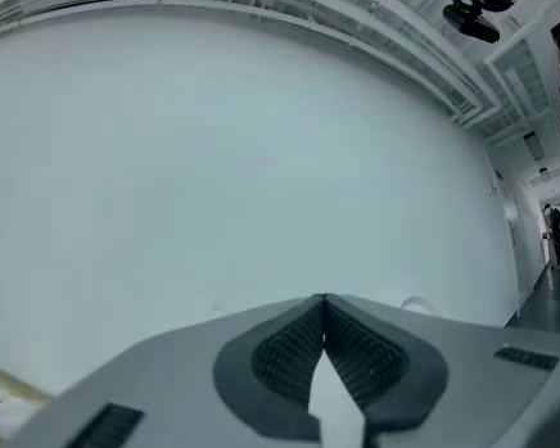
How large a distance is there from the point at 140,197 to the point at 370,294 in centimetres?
90.7

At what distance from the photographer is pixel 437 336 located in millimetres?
54

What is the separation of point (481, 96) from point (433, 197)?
4.549 feet

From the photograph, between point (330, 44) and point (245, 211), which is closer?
point (245, 211)

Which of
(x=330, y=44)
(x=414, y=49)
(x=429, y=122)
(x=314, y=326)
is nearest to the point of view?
(x=314, y=326)

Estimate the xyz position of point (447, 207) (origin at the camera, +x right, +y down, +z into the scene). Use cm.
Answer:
(110.6, -8.6, 99.3)

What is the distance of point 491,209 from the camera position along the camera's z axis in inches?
48.35

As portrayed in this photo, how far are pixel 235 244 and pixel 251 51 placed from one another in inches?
39.45

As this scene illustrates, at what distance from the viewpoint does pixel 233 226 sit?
25.36 inches

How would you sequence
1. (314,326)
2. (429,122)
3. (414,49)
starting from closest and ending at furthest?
(314,326) < (414,49) < (429,122)

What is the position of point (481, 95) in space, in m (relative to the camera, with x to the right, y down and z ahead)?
(1.852, -1.190, 0.972)

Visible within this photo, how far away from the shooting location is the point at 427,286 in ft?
2.658

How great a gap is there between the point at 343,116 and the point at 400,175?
0.458 meters

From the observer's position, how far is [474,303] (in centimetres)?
90.2

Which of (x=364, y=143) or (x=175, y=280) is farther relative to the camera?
(x=364, y=143)

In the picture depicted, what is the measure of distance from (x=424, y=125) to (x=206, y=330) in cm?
175.3

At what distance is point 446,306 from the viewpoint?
2.698ft

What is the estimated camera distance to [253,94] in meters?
0.772

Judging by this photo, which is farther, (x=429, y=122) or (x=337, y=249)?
(x=429, y=122)

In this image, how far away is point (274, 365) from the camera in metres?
0.077

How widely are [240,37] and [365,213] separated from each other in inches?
47.10

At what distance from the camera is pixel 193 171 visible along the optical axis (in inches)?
25.37

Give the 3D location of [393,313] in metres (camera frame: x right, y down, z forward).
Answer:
(0.052, 0.044, 0.078)
